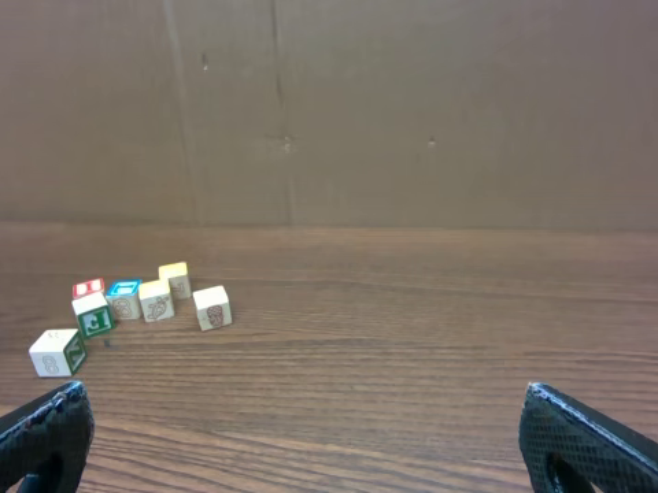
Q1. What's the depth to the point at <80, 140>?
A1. about 65.3 centimetres

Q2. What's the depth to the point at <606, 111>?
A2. about 53.5 centimetres

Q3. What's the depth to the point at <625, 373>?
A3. about 36.4 centimetres

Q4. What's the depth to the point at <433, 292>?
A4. about 48.1 centimetres

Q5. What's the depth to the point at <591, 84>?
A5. about 52.4 centimetres

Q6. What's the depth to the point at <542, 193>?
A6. about 58.6 centimetres

